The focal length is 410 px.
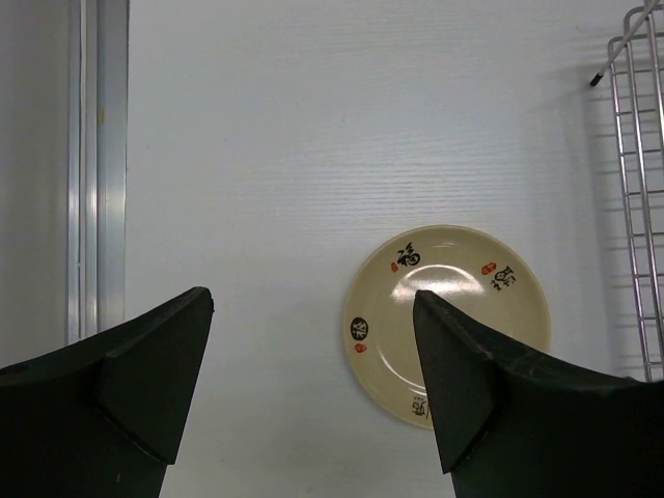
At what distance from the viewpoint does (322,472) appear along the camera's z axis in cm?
31.5

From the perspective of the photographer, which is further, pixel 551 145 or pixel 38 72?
pixel 38 72

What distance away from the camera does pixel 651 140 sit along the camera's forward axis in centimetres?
31.5

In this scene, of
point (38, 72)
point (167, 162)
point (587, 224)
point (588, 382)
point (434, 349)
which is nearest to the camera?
point (588, 382)

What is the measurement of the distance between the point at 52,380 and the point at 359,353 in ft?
0.85

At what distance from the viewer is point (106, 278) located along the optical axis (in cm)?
36.3

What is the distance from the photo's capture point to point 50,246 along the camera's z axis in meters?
0.39

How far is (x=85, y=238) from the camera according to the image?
1.233 feet

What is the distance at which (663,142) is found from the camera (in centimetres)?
29.9

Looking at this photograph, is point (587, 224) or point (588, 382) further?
point (587, 224)

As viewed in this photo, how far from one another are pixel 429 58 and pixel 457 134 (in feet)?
0.23

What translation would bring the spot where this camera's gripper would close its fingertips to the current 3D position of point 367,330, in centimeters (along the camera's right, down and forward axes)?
(3.9, 4.3, 16.5)

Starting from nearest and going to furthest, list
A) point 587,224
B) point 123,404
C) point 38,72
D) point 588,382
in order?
point 588,382 < point 123,404 < point 587,224 < point 38,72

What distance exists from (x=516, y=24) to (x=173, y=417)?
0.38m

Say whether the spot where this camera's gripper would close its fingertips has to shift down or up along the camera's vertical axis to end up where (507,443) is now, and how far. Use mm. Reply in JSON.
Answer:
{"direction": "down", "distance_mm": 17}

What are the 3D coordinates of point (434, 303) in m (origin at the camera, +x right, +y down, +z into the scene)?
(0.034, 0.015, 0.125)

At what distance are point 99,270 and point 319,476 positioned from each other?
10.26 inches

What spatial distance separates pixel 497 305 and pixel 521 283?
0.078 ft

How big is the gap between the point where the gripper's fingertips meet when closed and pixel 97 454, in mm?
84

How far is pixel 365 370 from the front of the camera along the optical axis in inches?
12.18

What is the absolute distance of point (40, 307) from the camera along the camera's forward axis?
37.5 centimetres

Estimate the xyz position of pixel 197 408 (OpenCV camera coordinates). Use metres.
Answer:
(-0.103, 0.126, 0.329)

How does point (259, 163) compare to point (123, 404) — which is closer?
point (123, 404)

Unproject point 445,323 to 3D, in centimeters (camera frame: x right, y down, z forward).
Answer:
(3.2, 1.9, 10.8)

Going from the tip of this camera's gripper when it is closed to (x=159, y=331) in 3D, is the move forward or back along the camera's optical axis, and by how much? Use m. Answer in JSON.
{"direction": "back", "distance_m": 0.044}

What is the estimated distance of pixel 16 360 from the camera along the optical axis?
350 mm

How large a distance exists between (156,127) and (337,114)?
0.521ft
